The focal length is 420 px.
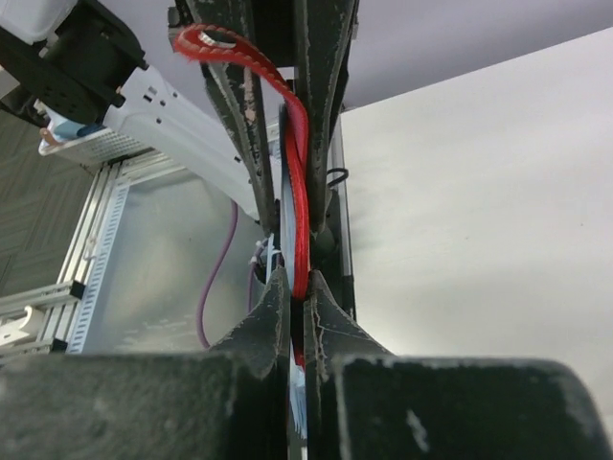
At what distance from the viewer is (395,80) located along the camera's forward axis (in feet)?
2.377

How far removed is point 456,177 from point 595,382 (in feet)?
0.948

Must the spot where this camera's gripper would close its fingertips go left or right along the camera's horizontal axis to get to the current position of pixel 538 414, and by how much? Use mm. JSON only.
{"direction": "right", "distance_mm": 20}

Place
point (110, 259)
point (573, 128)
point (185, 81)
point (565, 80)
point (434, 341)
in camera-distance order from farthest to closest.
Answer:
point (110, 259) → point (185, 81) → point (565, 80) → point (573, 128) → point (434, 341)

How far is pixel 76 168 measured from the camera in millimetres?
2565

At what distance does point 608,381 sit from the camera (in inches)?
15.32

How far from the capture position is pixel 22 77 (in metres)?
0.350

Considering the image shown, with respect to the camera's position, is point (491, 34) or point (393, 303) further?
point (491, 34)

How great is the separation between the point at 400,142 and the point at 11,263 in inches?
97.38

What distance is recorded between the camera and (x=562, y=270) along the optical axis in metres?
0.456

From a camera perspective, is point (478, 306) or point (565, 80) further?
point (565, 80)

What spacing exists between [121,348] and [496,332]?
54.0 cm

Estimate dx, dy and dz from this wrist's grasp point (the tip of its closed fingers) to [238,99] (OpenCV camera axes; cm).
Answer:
(-1.9, -5.9, -1.7)

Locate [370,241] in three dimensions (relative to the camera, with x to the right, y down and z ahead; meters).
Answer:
(0.088, 0.015, 0.572)

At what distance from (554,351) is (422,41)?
49.4 cm

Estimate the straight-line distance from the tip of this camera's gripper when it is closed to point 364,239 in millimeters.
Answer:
436

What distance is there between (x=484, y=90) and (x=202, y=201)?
501mm

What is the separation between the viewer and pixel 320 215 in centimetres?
14.6

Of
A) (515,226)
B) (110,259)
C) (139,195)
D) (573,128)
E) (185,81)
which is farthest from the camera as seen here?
(139,195)

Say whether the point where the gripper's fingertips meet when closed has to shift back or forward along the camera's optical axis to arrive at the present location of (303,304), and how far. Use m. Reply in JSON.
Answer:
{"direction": "back", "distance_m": 0.038}

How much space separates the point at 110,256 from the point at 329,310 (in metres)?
0.764

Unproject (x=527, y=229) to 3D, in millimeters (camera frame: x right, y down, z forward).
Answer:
(264, -1, 495)

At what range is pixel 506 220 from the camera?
0.511 m

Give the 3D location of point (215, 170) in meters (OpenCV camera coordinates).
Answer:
(-0.096, -0.063, 0.435)

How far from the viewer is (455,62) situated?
27.31 inches

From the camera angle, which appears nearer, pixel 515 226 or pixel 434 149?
pixel 515 226

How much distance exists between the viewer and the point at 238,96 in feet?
0.433
